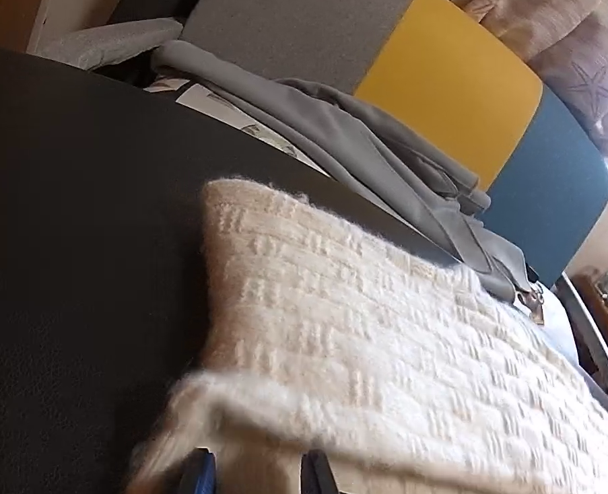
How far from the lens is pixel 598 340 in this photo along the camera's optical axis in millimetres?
831

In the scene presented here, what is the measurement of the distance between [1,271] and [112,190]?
87mm

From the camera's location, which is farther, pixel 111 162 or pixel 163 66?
pixel 163 66

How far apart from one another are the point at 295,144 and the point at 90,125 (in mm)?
416

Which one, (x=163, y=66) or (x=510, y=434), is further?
(x=163, y=66)

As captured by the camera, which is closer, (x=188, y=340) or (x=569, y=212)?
(x=188, y=340)

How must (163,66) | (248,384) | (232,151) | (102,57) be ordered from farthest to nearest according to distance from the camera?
(163,66), (102,57), (232,151), (248,384)

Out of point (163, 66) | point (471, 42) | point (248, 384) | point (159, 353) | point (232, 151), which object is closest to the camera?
point (248, 384)

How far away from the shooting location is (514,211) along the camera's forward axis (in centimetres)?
93.0

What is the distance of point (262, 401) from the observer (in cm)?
11.8

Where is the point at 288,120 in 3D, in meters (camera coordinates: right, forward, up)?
(-0.021, 0.653, 0.208)

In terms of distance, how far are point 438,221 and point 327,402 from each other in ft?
2.008

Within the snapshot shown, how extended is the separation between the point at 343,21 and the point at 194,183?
69.5 cm

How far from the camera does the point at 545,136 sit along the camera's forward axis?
878mm

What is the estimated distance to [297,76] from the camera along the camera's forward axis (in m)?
0.804

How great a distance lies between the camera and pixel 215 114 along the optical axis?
0.584 m

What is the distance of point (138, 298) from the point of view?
0.528 ft

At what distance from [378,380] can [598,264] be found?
160.0cm

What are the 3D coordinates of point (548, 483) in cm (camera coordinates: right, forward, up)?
(13.2, 16.0, -11.0)

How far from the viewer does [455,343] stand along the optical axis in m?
0.204

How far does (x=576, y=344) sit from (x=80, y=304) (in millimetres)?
1133

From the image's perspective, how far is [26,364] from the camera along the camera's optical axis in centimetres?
11.1

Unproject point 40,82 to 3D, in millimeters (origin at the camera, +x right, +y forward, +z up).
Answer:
(-208, 275, 152)
